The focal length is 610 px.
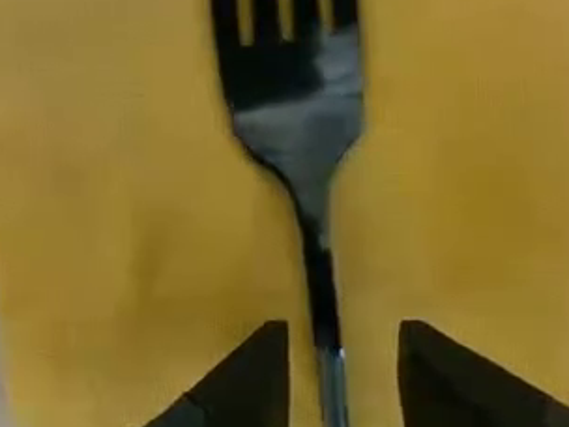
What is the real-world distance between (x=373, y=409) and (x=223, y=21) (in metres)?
0.089

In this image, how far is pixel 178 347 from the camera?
0.433 ft

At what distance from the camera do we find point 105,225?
128mm

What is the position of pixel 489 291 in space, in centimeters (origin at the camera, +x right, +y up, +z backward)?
(4.5, -1.7, -13.4)

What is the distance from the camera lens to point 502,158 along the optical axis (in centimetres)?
13.0

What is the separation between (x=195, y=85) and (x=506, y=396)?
0.084 metres

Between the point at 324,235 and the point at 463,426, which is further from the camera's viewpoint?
the point at 324,235

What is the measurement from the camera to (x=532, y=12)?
4.93 inches

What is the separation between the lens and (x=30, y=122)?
4.89 inches

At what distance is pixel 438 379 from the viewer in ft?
0.255

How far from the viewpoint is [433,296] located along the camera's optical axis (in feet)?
0.436

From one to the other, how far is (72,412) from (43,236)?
41mm

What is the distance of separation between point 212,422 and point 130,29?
3.39 inches

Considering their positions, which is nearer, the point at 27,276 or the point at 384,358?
the point at 384,358

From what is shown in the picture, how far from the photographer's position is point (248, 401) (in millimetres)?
70

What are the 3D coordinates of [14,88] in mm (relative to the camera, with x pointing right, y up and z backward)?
(-55, 25, -123)

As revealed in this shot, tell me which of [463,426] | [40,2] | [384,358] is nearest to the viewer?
[463,426]
